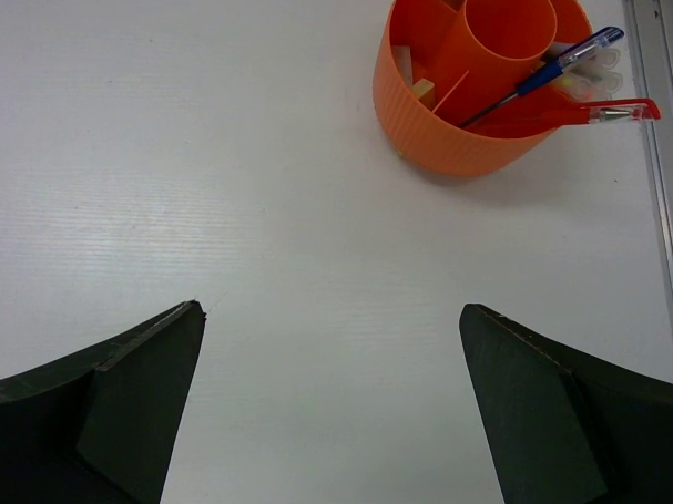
camera to the metal rail at x=654, y=154 distance pls
[A] 0.640 m
[B] 0.413 m
[B]

Please tell me the depth of point x=439, y=173 as seen from the camera.
[A] 0.596 m
[B] 0.373 m
[B]

Where along the depth axis is the round orange pot at x=466, y=88, counting from the camera?
[A] 0.174 m
[B] 0.302 m
[B]

Ranking the red pen at x=599, y=113 and point x=220, y=456 by distance from the camera, which comes out farther?
[A] the red pen at x=599, y=113
[B] point x=220, y=456
[B]

